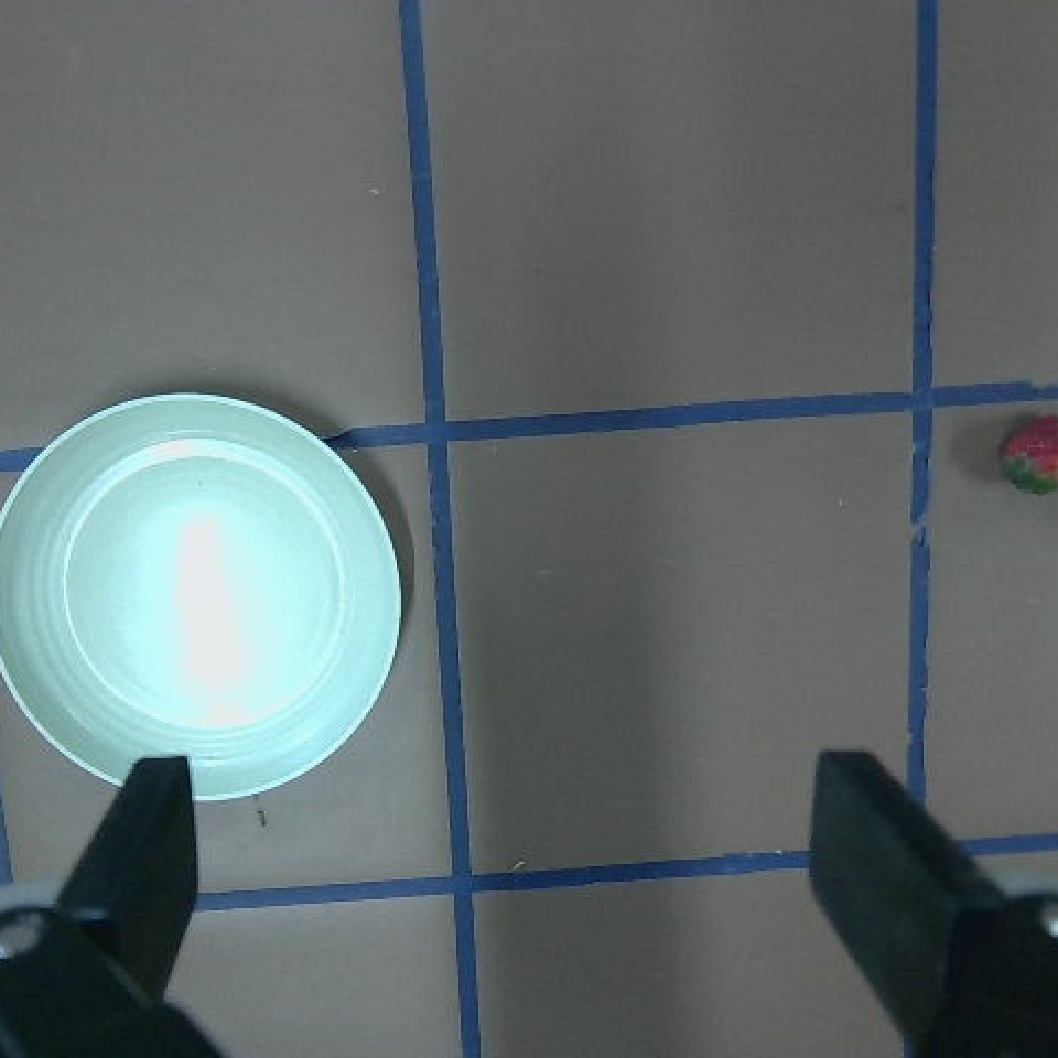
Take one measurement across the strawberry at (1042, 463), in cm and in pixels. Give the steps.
Physical size ≈ 3.4 cm
Endpoints: (1023, 424), (1054, 488)
Apparent size = √((1054 − 1023)² + (488 − 424)²) = 71 px
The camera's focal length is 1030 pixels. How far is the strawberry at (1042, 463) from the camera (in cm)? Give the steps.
Depth = focal length × physical size / apparent size = 1030 × 3.4 / 71 = 49.3 cm
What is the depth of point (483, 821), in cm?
53.4
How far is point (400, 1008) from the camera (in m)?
0.550
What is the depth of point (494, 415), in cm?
50.2
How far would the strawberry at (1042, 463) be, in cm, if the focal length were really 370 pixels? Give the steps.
Depth = focal length × physical size / apparent size = 370 × 3.4 / 71 = 17.7 cm
